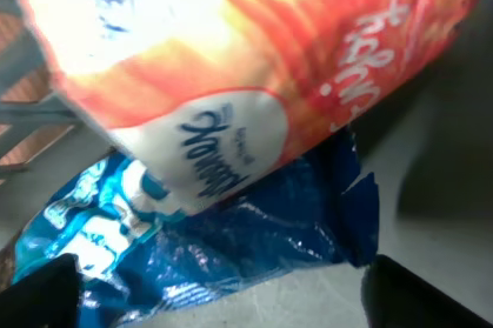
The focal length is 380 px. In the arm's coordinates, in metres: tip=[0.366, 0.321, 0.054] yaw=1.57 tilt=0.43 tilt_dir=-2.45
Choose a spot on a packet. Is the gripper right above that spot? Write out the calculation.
Packet: at (230, 35)
Where the gripper would land: (221, 268)
Gap right in the picture ≈ 0.014 m
Gap up in the picture ≈ 0.052 m
Picture right, in the arm's axes = (cos(yaw), sin(yaw)) = (cos(1.57), sin(1.57)) = (0.001, 1.000)
Picture up, in the arm's axes = (-sin(yaw), cos(yaw)) = (-1.000, 0.001)
Move = gap right * picture right + gap up * picture up = 0.014 * (0.001, 1.000) + 0.052 * (-1.000, 0.001) = (-0.052, 0.014) m
Goal = tip + move = (0.366, 0.321) + (-0.052, 0.014) = (0.314, 0.335) m
Length of the move = sqrt((-0.052)^2 + 0.014^2) = 0.054 m
Lined up (within 0.02 m)? 0.054 >= 0.02, so no
